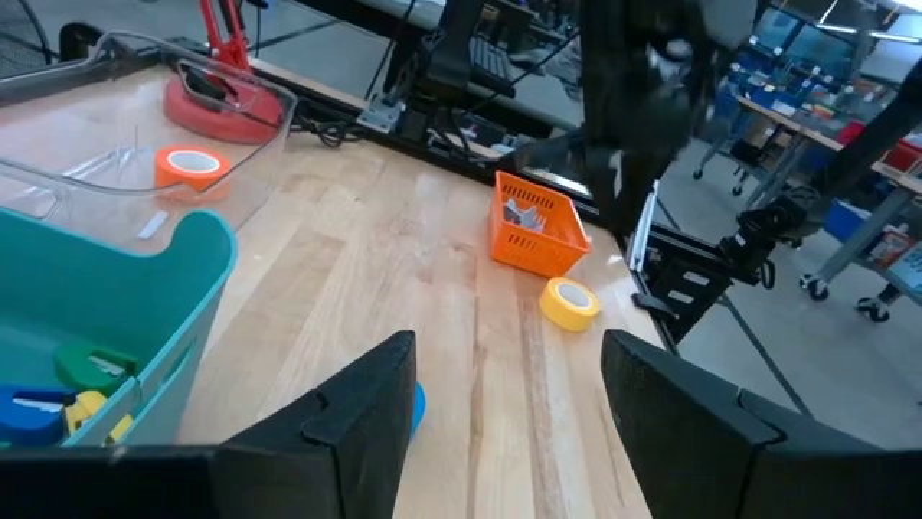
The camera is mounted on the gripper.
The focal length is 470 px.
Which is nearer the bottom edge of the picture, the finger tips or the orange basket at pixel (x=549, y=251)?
the finger tips
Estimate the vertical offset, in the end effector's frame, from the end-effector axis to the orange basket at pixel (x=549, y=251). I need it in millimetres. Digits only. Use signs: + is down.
111
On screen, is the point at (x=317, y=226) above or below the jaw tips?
above
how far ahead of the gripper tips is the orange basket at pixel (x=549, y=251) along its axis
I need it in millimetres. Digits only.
403
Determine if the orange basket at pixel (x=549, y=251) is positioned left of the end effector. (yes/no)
no
